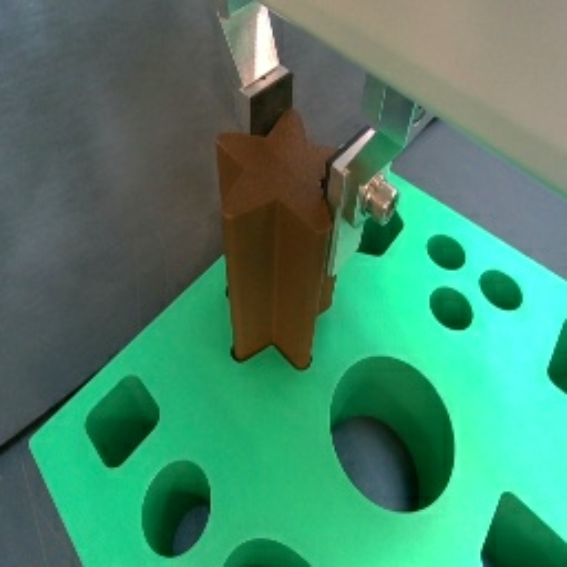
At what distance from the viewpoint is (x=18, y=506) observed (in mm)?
179

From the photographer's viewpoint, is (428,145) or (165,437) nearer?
(165,437)

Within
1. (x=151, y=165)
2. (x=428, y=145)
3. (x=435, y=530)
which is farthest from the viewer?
(x=428, y=145)

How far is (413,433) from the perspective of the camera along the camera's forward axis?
0.597 ft

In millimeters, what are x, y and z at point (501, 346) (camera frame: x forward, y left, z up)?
(163, -106, -22)

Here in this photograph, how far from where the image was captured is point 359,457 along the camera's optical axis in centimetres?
18.6

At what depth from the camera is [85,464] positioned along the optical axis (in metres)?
0.140

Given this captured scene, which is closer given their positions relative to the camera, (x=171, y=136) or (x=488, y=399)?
(x=488, y=399)

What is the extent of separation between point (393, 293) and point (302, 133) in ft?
0.274

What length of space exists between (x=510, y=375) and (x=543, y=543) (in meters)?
0.050

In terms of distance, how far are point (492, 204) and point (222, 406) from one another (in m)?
0.271

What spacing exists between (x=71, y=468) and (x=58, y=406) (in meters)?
0.082

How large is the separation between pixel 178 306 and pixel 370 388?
0.103 metres

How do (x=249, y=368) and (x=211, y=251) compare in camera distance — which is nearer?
(x=249, y=368)

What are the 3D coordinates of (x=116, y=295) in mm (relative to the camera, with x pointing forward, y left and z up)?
(217, 101, -5)

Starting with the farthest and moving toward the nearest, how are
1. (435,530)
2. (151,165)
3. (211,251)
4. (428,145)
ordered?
1. (428,145)
2. (211,251)
3. (151,165)
4. (435,530)

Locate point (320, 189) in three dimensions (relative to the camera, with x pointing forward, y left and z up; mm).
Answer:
(115, -14, 24)

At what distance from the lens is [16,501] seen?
0.180 meters

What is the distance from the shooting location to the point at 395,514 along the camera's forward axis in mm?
128

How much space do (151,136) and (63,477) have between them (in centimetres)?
15.8

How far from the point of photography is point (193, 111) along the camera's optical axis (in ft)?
0.786

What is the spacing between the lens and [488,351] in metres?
0.161

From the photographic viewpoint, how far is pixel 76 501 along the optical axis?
0.134 m
